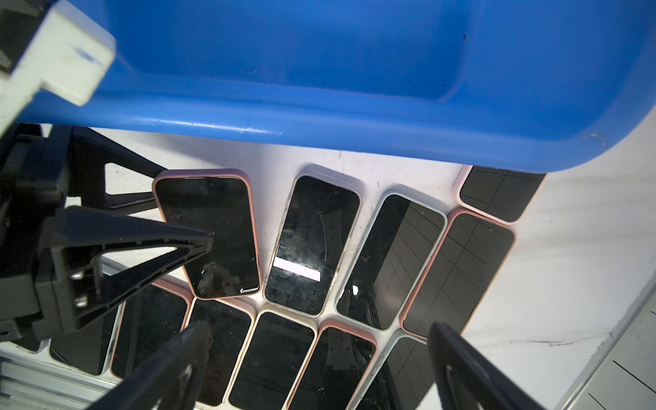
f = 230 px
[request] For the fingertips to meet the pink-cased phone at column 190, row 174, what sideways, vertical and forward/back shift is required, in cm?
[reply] It needs 9.8 cm left, 3.1 cm up and 9.9 cm forward.
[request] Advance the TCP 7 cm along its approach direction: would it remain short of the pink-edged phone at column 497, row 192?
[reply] yes
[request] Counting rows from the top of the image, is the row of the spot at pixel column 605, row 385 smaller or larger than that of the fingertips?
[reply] The row number is larger for the spot at pixel column 605, row 385.
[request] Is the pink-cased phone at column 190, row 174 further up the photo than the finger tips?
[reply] Yes.
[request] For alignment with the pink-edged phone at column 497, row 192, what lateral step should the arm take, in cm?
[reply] 18.0 cm right, approximately.
